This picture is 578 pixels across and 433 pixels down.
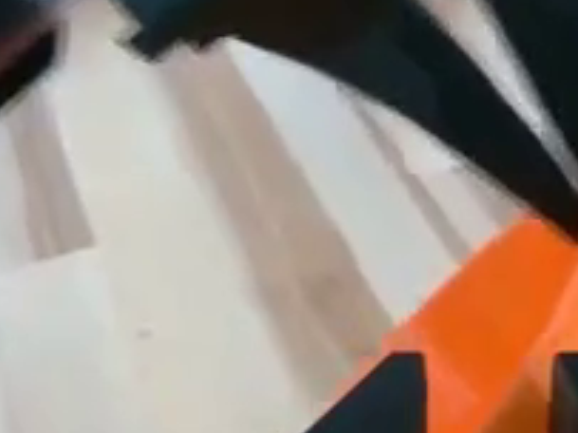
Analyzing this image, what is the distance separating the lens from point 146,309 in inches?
13.85

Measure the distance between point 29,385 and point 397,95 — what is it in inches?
9.30

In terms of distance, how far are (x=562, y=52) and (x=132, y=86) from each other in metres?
0.35

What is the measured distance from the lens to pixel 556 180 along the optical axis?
13.7cm

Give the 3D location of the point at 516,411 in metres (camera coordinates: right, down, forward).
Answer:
(0.027, 0.023, 0.106)

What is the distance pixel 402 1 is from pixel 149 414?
0.22 m

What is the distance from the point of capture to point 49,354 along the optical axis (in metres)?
0.34

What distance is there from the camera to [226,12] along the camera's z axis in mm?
118

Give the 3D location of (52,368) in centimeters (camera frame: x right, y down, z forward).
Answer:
(-8.1, 5.3, 33.3)

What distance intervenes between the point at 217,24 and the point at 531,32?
43mm

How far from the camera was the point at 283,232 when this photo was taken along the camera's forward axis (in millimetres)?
377

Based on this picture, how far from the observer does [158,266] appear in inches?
14.48

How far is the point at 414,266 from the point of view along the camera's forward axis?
1.174 ft

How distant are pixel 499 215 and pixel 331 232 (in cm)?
7.0

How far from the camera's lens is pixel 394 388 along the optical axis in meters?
0.09

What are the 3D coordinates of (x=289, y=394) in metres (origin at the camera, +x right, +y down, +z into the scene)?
(0.001, 0.061, 0.318)

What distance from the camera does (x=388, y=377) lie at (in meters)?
0.10
